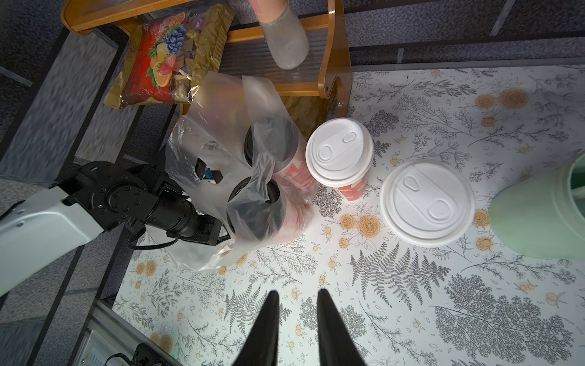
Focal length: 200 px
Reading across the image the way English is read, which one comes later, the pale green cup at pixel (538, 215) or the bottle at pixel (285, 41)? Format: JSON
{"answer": "the pale green cup"}
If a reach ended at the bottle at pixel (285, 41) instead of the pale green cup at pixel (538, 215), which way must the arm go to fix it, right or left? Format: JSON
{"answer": "right"}
